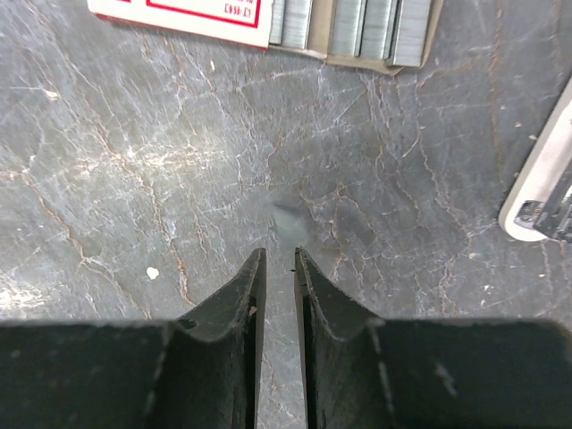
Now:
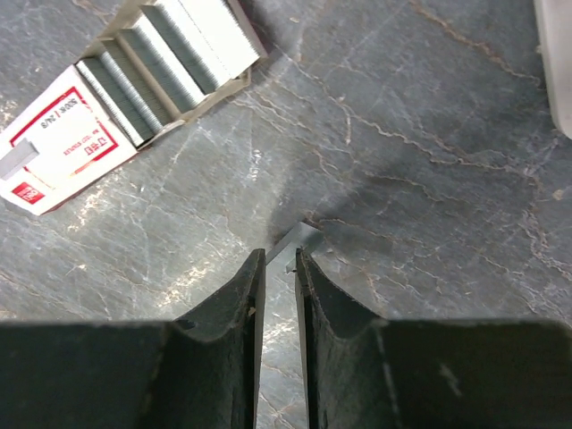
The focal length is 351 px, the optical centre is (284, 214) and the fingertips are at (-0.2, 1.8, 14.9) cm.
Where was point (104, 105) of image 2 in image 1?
out of view
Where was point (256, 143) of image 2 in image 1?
[349, 113]
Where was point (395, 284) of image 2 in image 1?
[353, 269]
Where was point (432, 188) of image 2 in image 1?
[423, 215]
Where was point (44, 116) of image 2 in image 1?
out of view
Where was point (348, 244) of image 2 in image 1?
[346, 224]
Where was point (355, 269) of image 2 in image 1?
[336, 244]
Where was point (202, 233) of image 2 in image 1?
[240, 148]
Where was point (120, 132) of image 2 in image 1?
[268, 20]
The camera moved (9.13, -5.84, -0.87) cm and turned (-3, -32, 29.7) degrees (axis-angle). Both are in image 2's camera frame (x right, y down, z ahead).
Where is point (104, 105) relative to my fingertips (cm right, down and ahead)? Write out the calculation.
Same point in image 1: out of view, so can't triangulate
Estimated depth ≈ 13.4 cm
Right of the camera = (x - centre x) × depth / focal length = (104 - 284) × 13.4 / 351 = -6.9 cm
Down from the camera = (y - centre y) × depth / focal length = (105 - 214) × 13.4 / 351 = -4.2 cm
From the fingertips = (right, down, depth) - fingertips = (-6.9, -4.2, 13.4) - (-0.2, 1.8, 14.9) = (-6.7, -6.0, -1.5) cm
Is that point where the fingertips would close? no
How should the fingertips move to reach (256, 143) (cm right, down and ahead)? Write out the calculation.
Same point in image 1: (349, 113)
Lens distortion: small
Corrected for the turn = (349, 113) rotated by (3, 32, -29.7) degrees = (503, -20)
Disparity in x = 503 - 256 = 247 px
Pixels from centre = 503 - 284 = 219 px
Depth = (focal length × move right - pixels from centre × move ahead) / disparity = (351 × 9.13 - 219 × (-0.87)) / 247 = (3204.63 - (-190.53)) / 247 = 3395.16 / 247 = 13.7 cm
Right of the camera = (x - centre x) × depth / focal length = (256 - 284) × 13.7 / 351 = -1.1 cm
Down from the camera = (y - centre y) × depth / focal length = (143 - 214) × 13.7 / 351 = -2.8 cm
From the fingertips = (right, down, depth) - fingertips = (-1.1, -2.8, 13.7) - (-0.2, 1.8, 14.9) = (-0.9, -4.6, -1.2) cm
Is that point where the fingertips would close? no
